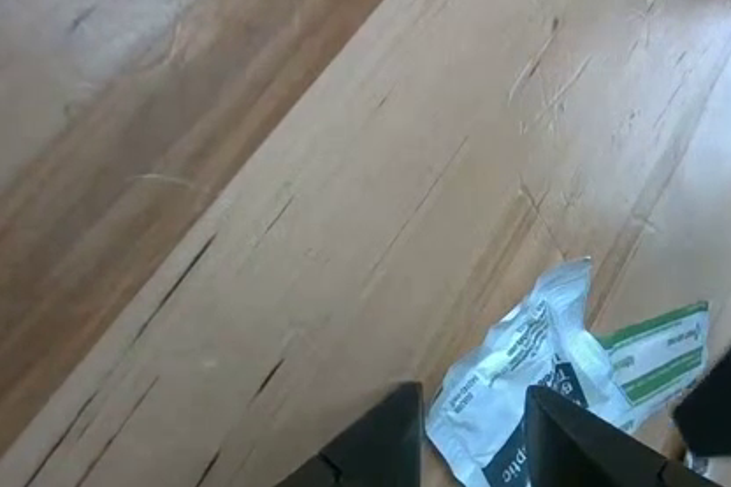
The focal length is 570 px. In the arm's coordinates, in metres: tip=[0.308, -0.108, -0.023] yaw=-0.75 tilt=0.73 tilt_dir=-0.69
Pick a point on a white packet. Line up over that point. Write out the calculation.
White packet: pixel (496, 401)
Going straight down, the gripper lands at: (455, 407)
Error right in the image ≈ 0.011 m
Error up in the image ≈ -0.002 m
Image right, in the arm's axes = (cos(yaw), sin(yaw)) = (cos(-0.75), sin(-0.75)) = (0.732, -0.682)
Image up, in the arm's axes = (-sin(yaw), cos(yaw)) = (0.682, 0.732)
Move = error right × image right + error up × image up = 0.011 × (0.732, -0.682) + (-0.002) × (0.682, 0.732) = (0.007, -0.009) m
New position = tip + move = (0.308, -0.108) + (0.007, -0.009) = (0.315, -0.117) m
Distance to move = √(0.007² + (-0.009)²) = 0.011 m
Lined up to begin with (within 0.02 m)? 0.011 < 0.02, so yes
